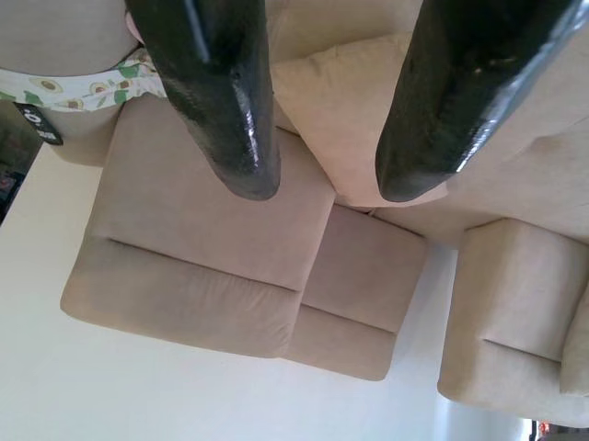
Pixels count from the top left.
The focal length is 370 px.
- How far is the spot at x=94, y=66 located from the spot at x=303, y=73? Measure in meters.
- 0.404 m.
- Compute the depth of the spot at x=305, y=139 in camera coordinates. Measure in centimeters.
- 80.0 cm.
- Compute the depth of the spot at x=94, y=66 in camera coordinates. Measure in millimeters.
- 700 mm.
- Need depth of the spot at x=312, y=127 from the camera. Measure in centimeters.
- 72.7 cm.
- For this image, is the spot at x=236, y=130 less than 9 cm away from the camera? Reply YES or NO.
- YES.
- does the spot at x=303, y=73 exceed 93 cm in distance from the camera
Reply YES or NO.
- NO.
